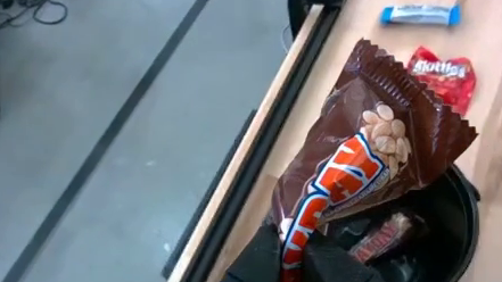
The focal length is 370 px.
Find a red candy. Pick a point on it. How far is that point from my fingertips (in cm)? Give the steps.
Where the fingertips would meet: at (290, 244), depth ≈ 11.0 cm
Red candy: at (449, 75), depth ≈ 41.9 cm
Ahead = object depth − fingertip depth = 41.9 − 11.0 = 30.9 cm
Right of the fingertips ≈ 21.1 cm
Down from the fingertips ≈ -13.8 cm
Distance = √(ahead² + right² + down²) = √(30.9² + 21.1² + (-13.8)²) = 39.9 cm
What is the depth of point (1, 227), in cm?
161.8
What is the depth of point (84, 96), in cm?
183.8
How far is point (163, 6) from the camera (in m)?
1.974
